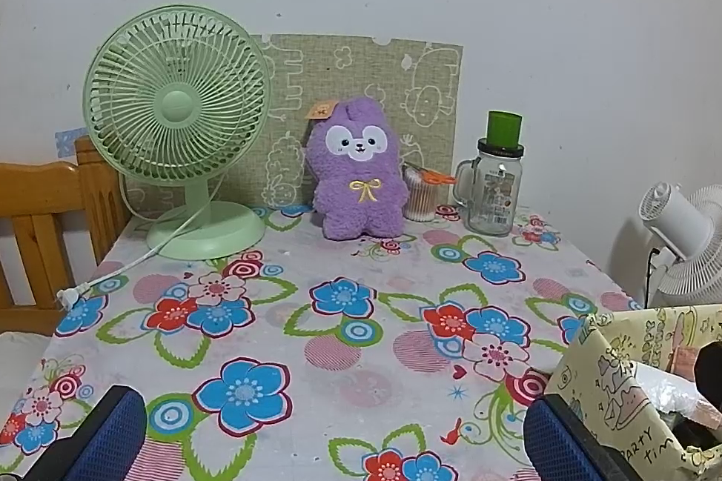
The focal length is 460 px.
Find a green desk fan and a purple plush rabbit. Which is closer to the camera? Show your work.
Green desk fan: at (177, 91), depth ~ 44.5 cm
Purple plush rabbit: at (362, 195), depth ~ 63.3 cm
Compare the depths: 44.5 < 63.3
Closer to the camera: green desk fan
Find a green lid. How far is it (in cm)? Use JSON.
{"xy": [502, 124], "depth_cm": 61.5}
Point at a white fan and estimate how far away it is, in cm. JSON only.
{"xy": [708, 228], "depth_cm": 68.3}
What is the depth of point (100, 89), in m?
0.440
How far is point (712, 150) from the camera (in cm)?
81.5
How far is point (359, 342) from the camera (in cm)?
44.4
